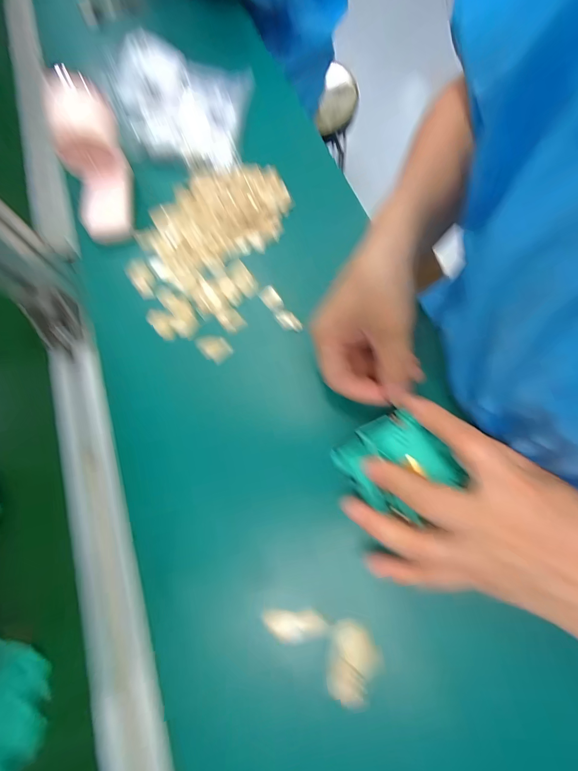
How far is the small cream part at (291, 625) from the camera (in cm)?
22.7
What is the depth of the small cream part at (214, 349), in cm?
29.9
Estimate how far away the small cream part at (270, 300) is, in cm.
31.1
